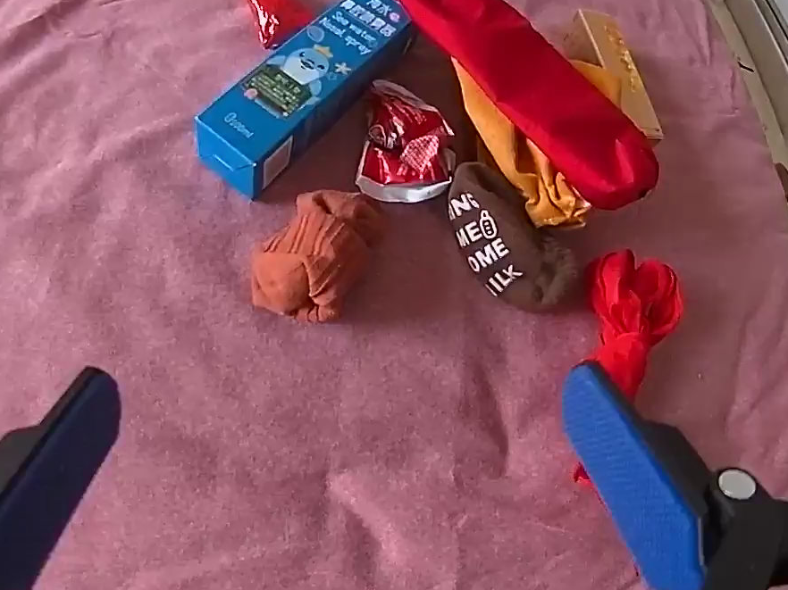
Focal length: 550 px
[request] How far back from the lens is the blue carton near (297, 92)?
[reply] 29.9 centimeters
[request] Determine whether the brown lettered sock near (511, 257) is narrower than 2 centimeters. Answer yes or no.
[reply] no
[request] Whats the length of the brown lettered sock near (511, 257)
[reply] 9.2 centimeters
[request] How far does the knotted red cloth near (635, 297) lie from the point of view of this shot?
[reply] 27.8 centimeters
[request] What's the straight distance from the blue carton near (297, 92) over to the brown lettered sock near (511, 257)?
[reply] 15.1 centimeters
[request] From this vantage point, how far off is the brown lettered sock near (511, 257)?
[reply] 29.7 centimeters
